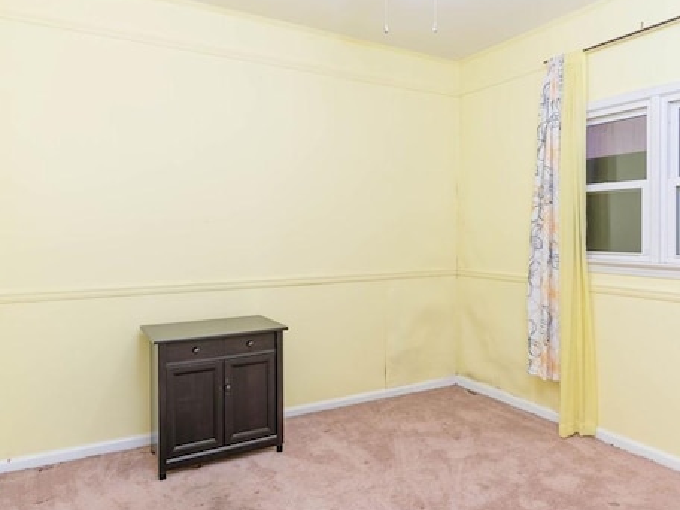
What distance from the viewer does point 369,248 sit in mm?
4096

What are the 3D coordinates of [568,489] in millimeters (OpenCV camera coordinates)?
(1115, 1143, 2658)

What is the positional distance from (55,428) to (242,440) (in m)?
1.00

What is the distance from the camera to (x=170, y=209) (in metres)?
3.42

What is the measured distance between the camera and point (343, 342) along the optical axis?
13.2 ft

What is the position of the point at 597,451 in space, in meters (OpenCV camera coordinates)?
(1.47, 1.12, 3.09)

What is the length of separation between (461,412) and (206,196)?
2.21m

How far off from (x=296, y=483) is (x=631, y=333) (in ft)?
6.58

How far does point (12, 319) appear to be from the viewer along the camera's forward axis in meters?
3.11

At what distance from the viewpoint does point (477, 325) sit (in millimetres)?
4258

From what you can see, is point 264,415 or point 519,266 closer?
point 264,415

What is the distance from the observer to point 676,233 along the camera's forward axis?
2.84 metres

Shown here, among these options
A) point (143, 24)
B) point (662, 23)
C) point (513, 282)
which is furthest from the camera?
point (513, 282)

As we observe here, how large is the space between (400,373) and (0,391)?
98.0 inches

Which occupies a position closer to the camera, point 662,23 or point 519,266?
point 662,23

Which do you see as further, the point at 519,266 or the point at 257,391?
the point at 519,266

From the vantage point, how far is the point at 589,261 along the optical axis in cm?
328

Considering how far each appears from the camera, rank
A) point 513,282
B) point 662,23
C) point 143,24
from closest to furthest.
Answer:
point 662,23, point 143,24, point 513,282

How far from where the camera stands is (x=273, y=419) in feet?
10.6

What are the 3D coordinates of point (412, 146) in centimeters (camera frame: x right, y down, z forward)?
(56, -83, 423)

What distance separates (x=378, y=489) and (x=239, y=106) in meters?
2.39

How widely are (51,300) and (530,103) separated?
10.4ft

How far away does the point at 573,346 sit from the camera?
3.28m
